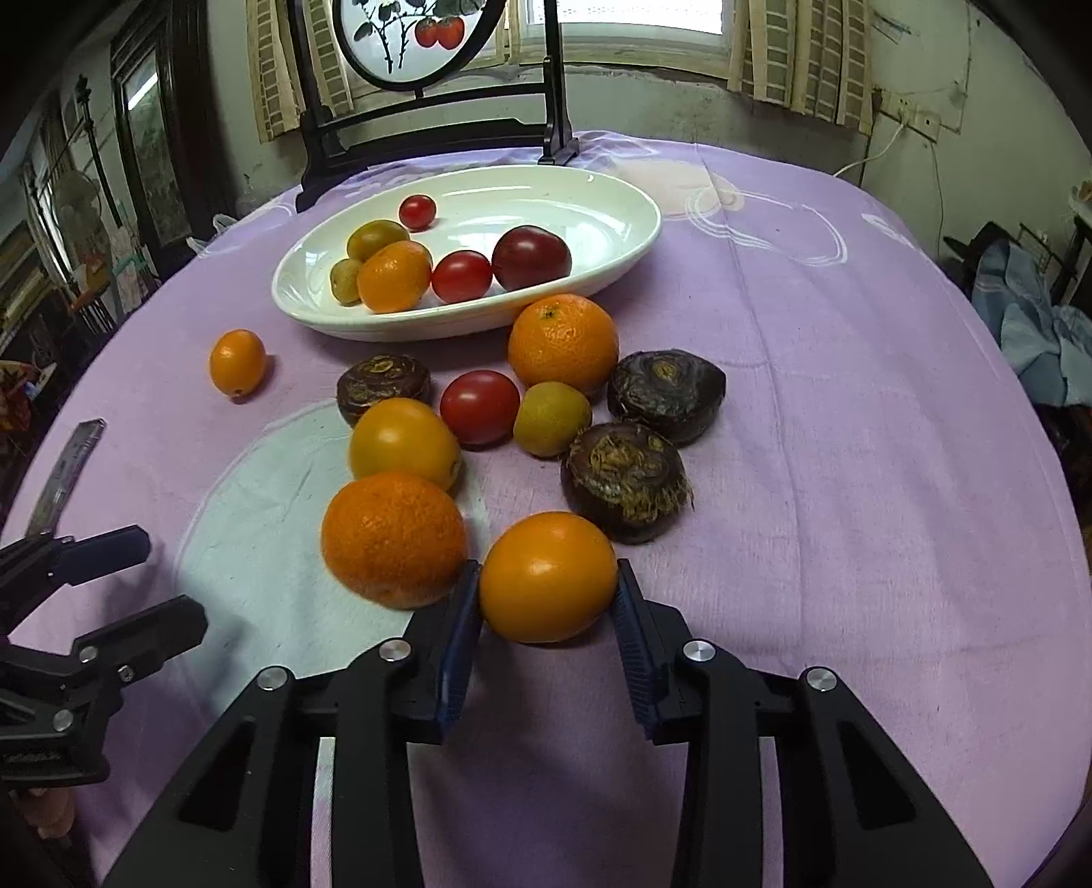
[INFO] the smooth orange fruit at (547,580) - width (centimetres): 3.6
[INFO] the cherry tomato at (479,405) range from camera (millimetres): 149
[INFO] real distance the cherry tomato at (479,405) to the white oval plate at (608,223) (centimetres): 19.7
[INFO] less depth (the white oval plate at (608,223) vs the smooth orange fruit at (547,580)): smooth orange fruit
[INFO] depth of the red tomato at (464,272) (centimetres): 19.1
